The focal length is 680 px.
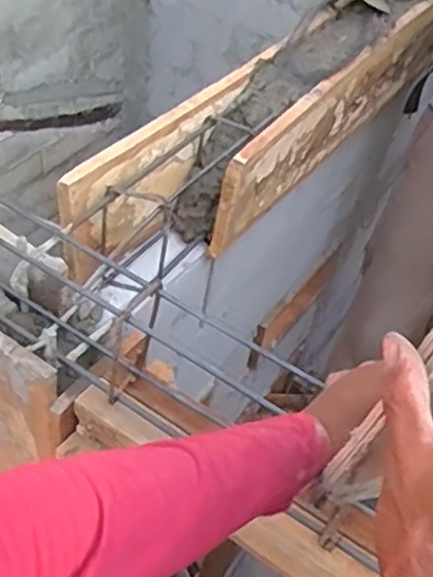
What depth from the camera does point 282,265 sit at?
134.5 centimetres

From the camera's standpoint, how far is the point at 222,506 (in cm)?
43.5

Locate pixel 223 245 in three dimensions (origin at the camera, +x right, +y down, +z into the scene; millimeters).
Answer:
(8, -59, 955)

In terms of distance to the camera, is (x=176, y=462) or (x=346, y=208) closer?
(x=176, y=462)

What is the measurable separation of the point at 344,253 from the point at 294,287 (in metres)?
0.283

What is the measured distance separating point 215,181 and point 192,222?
0.066 meters

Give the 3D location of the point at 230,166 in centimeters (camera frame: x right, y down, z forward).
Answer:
(1.7, -15.1, 86.1)

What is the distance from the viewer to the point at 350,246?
5.729 ft

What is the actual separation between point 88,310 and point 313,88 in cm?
46.1

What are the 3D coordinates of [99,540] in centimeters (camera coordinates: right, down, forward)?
(-6.4, 13.9, 37.0)

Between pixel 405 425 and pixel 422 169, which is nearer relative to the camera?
pixel 405 425

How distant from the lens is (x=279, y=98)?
1.017 metres

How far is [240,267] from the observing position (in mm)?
1107

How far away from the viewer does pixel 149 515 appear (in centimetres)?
39.4

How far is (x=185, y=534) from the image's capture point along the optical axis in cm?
41.3

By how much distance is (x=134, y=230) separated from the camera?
2.983 ft

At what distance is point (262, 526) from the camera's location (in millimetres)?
666

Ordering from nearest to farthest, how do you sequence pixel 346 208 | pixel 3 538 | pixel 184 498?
pixel 3 538, pixel 184 498, pixel 346 208

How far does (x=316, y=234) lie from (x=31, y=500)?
118.7 centimetres

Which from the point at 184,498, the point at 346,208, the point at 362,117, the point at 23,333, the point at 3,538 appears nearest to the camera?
the point at 3,538

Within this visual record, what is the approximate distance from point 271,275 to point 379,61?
41.0cm

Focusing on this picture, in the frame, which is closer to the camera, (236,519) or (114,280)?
(236,519)
